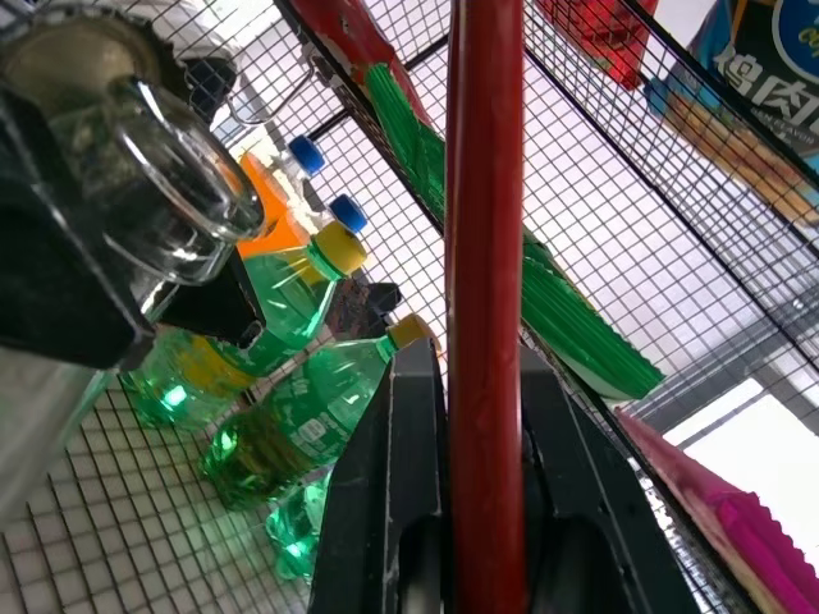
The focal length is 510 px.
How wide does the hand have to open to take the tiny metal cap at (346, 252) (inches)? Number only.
0.7
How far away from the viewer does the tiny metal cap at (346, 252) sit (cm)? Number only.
27.2
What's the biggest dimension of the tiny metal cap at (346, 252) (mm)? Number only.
28
